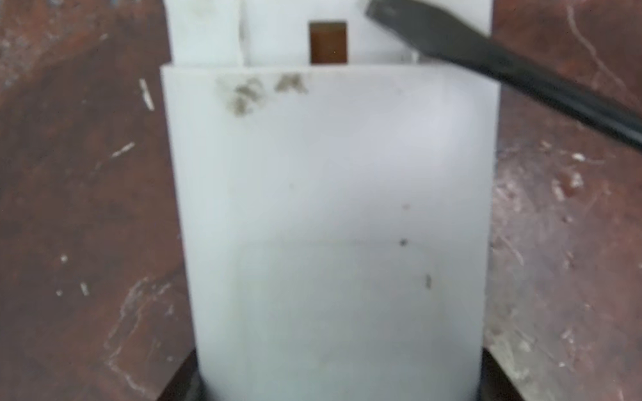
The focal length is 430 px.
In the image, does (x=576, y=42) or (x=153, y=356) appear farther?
(x=153, y=356)

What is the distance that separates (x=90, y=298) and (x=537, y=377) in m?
0.101

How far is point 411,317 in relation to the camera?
7.6 cm

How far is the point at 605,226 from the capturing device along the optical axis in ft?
0.286

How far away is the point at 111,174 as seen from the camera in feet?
0.301

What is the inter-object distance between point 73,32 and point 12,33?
12 mm

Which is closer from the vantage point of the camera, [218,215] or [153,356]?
[218,215]

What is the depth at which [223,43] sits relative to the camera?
6.4 centimetres

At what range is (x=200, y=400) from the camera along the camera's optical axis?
3.44 inches

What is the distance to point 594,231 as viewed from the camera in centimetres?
8.8

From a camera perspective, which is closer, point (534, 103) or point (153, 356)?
point (534, 103)

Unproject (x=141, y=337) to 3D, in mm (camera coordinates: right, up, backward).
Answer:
(-40, -28, -105)

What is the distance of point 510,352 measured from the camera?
3.92 inches

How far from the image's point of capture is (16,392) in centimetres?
11.3

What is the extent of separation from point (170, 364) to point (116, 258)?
2.7 centimetres

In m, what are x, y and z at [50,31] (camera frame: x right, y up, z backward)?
(-0.051, 0.031, -0.082)

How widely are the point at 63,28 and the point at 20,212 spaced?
0.125ft

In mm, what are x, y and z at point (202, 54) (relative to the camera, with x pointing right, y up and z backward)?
(-18, 21, -65)

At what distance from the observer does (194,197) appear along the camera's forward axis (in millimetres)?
72

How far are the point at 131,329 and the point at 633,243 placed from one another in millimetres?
110

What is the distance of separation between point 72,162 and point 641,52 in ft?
0.373
